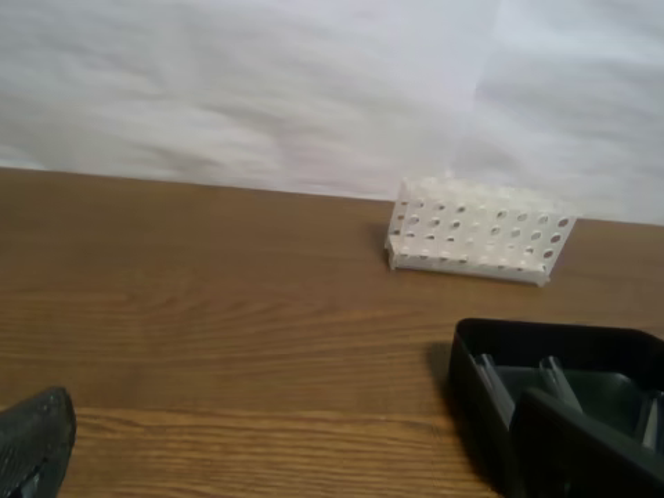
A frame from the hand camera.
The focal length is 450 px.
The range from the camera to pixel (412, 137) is 24.6 inches.
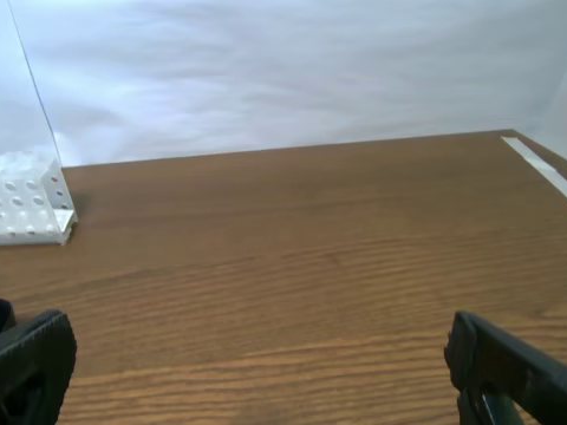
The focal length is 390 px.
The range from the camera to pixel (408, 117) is 26.2 inches.
